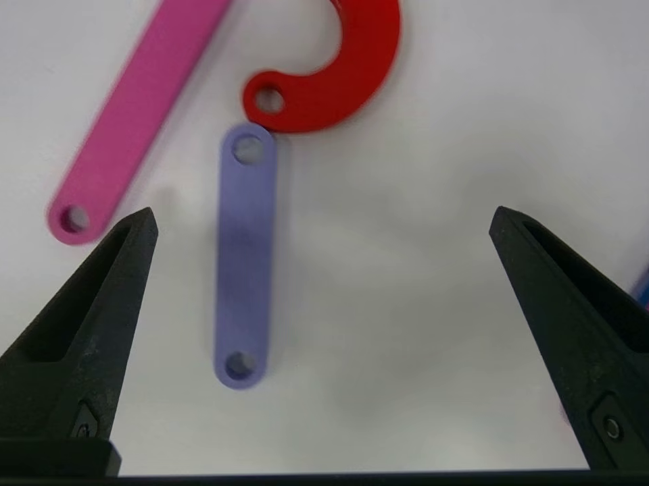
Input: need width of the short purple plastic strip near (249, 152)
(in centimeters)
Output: 1.8
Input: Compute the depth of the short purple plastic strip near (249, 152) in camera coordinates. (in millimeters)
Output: 145
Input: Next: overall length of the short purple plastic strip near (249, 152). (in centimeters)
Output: 8.9
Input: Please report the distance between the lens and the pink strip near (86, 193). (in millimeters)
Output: 140
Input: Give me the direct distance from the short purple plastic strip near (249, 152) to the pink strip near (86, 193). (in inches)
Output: 2.1
